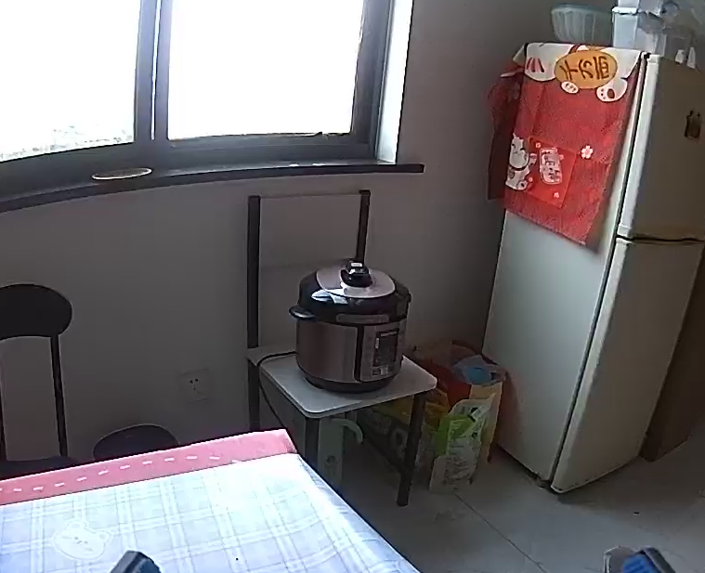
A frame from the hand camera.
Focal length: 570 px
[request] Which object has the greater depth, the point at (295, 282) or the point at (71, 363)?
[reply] The point at (295, 282).
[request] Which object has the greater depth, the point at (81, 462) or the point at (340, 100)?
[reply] The point at (340, 100).
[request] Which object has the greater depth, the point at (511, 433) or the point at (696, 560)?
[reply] The point at (511, 433).
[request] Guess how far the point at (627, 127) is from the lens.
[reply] About 1.34 meters.
